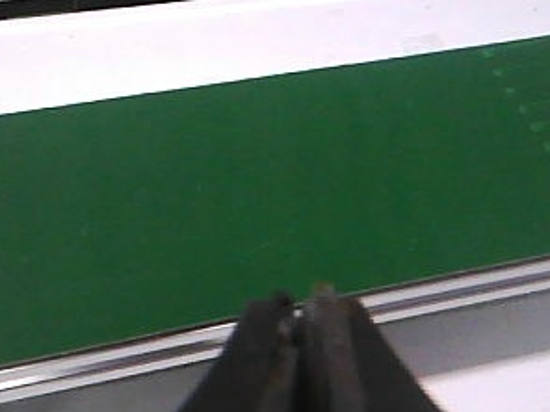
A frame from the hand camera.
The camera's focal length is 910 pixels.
depth to the point at (65, 255) (mm): 388
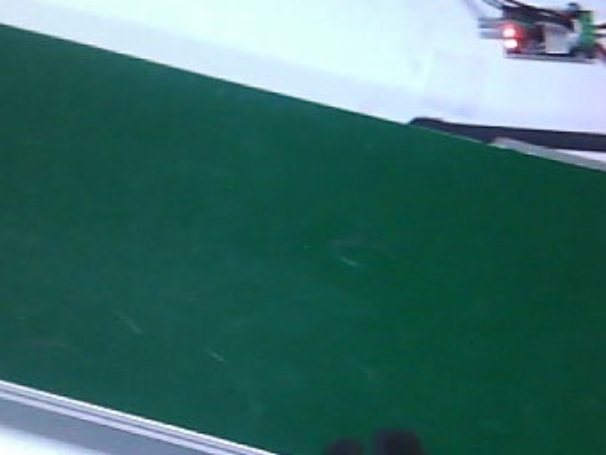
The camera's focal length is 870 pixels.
depth to the point at (601, 404) (mm): 306
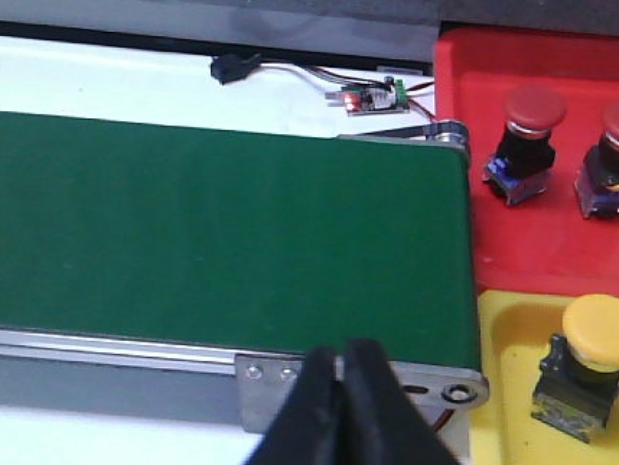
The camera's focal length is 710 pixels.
depth to the point at (185, 13) (mm): 575
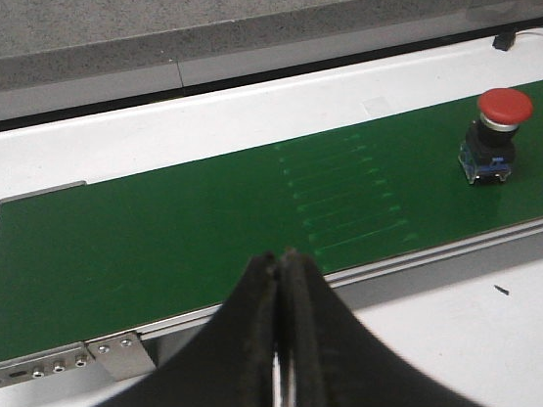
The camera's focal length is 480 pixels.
depth to the point at (409, 324) (mm): 403
